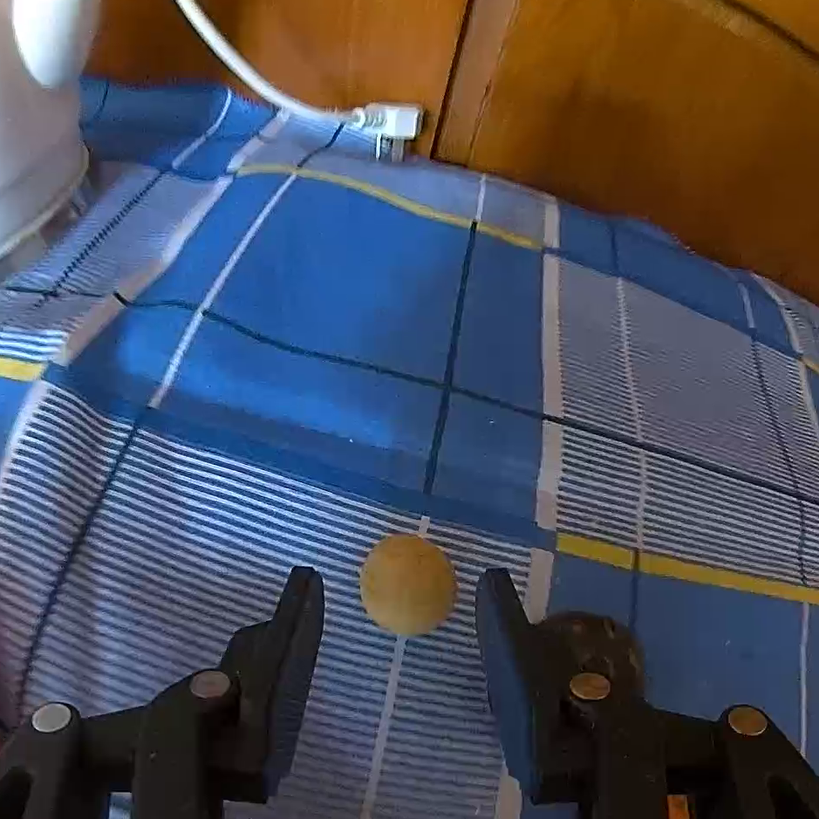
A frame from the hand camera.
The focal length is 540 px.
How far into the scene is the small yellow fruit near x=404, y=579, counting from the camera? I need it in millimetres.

Close to 134 mm.

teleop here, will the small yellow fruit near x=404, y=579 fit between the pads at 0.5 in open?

no

